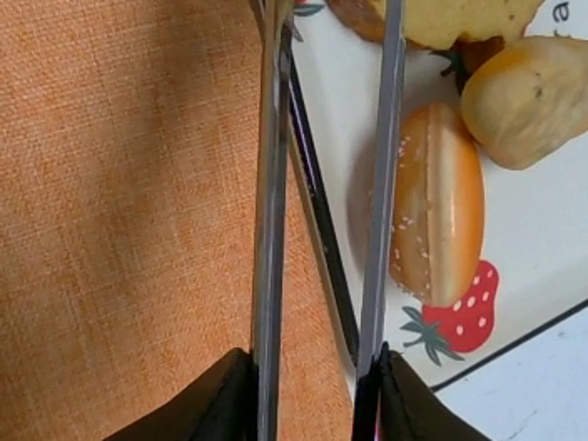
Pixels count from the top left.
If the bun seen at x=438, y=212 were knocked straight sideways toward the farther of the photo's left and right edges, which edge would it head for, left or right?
Left.

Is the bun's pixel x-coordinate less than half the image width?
No.

